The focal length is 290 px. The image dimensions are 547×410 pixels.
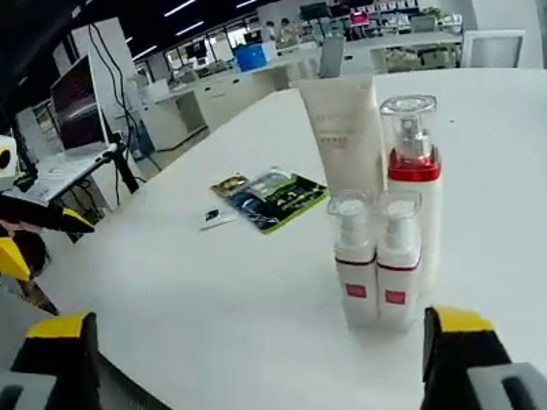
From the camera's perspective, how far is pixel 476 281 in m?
0.209

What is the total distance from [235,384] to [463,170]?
15.30 inches

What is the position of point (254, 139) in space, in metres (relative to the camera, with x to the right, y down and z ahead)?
(-0.048, -0.167, 0.720)

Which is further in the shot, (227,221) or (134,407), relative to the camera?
(227,221)

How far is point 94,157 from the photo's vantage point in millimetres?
574

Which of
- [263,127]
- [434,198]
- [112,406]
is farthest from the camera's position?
[263,127]

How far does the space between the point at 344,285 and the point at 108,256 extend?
41.8 centimetres

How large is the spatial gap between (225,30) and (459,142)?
219.47 inches

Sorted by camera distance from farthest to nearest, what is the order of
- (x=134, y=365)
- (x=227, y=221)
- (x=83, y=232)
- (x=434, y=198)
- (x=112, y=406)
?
(x=227, y=221) → (x=83, y=232) → (x=134, y=365) → (x=112, y=406) → (x=434, y=198)

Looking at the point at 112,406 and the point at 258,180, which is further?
the point at 258,180

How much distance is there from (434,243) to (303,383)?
0.148m

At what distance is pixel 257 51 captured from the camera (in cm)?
264.7

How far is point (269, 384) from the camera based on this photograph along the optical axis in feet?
0.651

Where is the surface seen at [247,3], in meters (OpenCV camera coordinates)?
(-0.459, -3.880, 4.523)

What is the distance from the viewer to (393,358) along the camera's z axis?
18.6 centimetres

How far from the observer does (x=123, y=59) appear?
143.99 inches

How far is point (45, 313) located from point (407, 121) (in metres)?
0.492

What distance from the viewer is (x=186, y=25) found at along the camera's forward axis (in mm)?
4606

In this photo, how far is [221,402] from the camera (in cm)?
19.2

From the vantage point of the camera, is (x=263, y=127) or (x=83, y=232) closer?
(x=83, y=232)

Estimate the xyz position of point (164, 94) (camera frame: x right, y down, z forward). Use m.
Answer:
(-1.487, -1.503, 3.515)

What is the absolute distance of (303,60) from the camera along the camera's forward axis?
2.463 m

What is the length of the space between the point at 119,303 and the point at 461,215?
44.2cm
